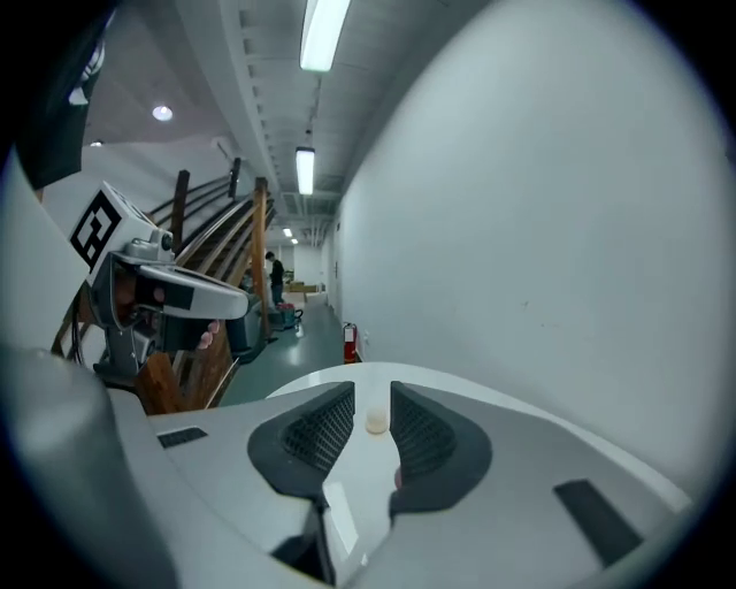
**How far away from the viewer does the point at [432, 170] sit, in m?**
0.666 m

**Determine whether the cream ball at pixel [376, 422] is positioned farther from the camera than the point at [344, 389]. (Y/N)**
Y

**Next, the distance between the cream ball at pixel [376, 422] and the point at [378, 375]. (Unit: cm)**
19.1 cm

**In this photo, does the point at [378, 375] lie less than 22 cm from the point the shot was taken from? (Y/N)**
N

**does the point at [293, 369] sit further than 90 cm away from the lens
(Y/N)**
Y

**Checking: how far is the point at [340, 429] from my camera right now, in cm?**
8.8 cm

